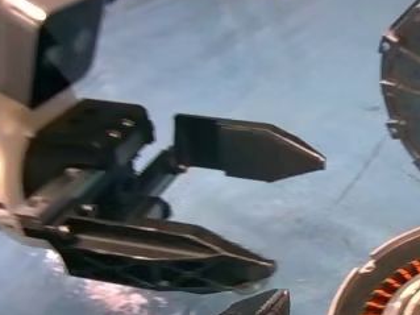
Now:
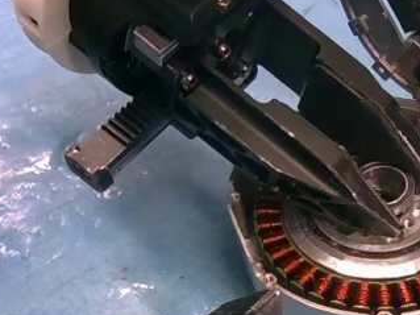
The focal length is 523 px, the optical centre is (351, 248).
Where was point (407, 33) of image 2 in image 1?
out of view
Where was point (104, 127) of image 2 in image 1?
moved
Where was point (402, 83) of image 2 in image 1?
out of view
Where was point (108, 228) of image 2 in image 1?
out of view
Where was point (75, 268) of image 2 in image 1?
out of view
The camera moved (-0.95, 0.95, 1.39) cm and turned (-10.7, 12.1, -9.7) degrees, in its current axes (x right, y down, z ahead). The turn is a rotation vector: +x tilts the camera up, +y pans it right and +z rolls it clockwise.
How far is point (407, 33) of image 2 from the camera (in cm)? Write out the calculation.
In image 1: out of view, so can't triangulate
Estimated depth ≈ 17.1 cm
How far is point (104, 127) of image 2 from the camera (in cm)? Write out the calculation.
In image 1: it moved, so can't triangulate
Estimated depth ≈ 14.6 cm
